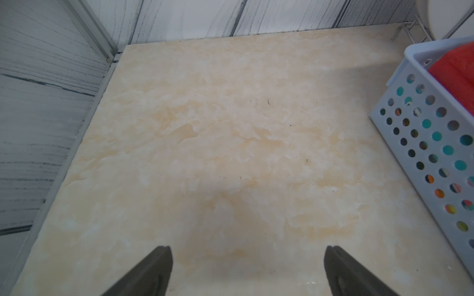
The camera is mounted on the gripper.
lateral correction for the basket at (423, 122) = Right 183 mm
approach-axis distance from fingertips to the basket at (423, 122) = 101 mm
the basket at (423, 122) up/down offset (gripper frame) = Up 41 mm
